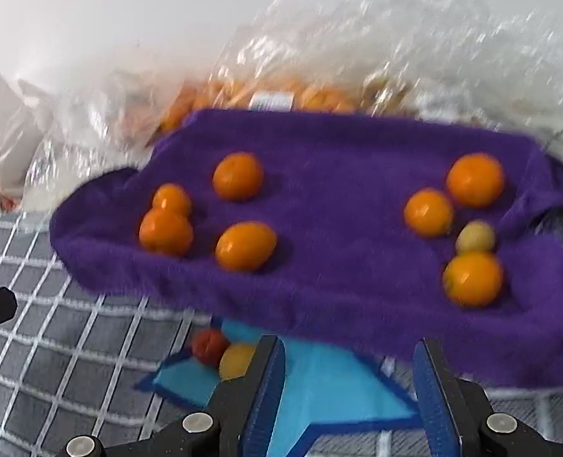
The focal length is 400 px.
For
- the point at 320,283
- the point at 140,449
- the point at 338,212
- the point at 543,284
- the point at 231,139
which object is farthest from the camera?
the point at 231,139

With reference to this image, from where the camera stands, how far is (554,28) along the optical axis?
0.284 m

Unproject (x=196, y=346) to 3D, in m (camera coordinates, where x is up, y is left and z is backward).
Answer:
(-0.066, 0.050, -0.217)

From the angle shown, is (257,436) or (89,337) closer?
(257,436)

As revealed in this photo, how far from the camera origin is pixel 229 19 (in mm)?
465

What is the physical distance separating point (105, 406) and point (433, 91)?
37.3cm

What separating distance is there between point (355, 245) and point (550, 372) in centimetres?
14.9

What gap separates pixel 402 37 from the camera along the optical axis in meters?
0.381

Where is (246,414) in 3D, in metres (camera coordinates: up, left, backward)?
(-0.040, 0.009, -0.081)

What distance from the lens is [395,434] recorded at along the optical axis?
17.2 cm

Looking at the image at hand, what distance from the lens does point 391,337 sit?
19.3 centimetres

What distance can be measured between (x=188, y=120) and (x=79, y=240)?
180 mm

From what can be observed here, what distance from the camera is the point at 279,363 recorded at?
0.107 meters

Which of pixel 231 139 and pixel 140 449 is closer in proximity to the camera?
pixel 140 449

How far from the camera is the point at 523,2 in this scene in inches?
13.42

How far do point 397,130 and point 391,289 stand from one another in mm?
163

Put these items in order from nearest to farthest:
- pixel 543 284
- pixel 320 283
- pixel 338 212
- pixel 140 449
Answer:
1. pixel 140 449
2. pixel 543 284
3. pixel 320 283
4. pixel 338 212

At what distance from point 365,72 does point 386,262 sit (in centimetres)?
24.8

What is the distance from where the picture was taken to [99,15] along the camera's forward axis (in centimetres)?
50.1

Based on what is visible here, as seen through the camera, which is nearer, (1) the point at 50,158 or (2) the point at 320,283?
(2) the point at 320,283

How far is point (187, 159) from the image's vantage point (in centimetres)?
36.2

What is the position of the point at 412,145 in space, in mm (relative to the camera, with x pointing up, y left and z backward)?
(73, -112, -328)

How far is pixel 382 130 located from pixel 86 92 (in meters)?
0.354
